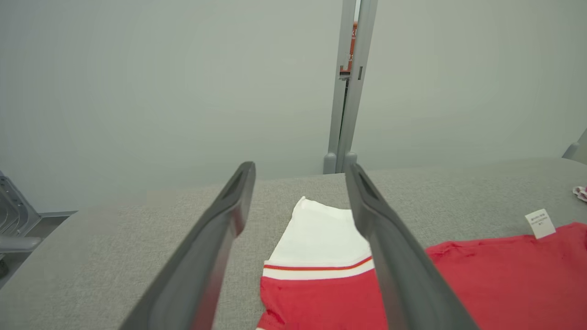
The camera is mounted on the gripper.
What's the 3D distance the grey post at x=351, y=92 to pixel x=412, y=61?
17.1 centimetres
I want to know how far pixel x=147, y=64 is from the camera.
51.0 centimetres
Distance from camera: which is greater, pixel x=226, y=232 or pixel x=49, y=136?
Pixel x=49, y=136
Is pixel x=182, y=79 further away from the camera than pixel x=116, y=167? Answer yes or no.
No
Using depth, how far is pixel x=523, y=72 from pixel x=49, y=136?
135.2 centimetres
